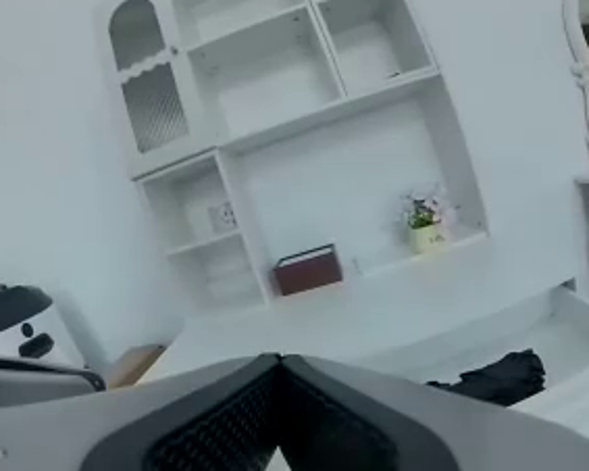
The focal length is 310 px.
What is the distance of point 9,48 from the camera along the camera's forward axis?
1.08 meters

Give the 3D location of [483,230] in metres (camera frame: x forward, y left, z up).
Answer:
(0.883, -0.579, 0.008)

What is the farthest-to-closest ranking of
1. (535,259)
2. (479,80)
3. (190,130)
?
1. (479,80)
2. (190,130)
3. (535,259)

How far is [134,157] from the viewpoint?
885mm

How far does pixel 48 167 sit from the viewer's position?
3.845 ft

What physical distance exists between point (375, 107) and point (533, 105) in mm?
656

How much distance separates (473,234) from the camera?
0.90 meters

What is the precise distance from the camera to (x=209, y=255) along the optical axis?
118.0 cm

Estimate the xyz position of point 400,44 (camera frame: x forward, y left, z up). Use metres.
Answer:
(0.922, -0.364, 0.637)

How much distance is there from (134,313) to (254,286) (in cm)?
55.6

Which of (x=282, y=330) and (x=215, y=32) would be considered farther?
(x=215, y=32)

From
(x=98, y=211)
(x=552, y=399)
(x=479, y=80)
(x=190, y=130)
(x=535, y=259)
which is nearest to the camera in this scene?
(x=552, y=399)

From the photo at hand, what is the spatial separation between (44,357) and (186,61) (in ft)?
3.76

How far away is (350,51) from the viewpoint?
40.04 inches

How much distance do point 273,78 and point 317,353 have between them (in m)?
0.93

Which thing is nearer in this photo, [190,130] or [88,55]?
[190,130]

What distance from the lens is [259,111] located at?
1082mm

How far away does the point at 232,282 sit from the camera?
118.4cm

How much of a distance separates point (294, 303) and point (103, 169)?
0.94 meters

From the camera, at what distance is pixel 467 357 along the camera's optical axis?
23.79 inches

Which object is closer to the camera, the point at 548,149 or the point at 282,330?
the point at 282,330

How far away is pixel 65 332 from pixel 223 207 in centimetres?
89.6

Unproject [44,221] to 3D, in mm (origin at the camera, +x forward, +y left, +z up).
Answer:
(1222, 1151, 42)
